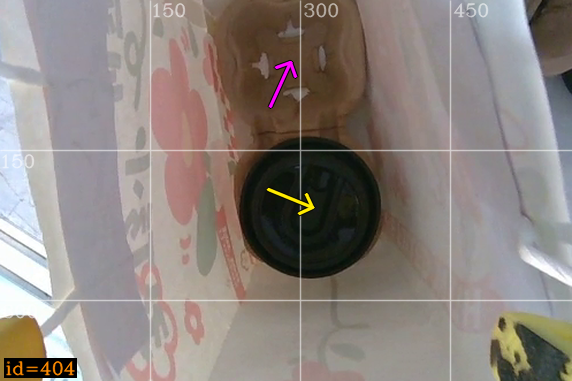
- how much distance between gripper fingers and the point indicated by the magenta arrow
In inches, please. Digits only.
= 12.0
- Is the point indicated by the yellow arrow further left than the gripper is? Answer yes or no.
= no
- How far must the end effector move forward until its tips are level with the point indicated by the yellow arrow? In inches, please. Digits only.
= 6.6
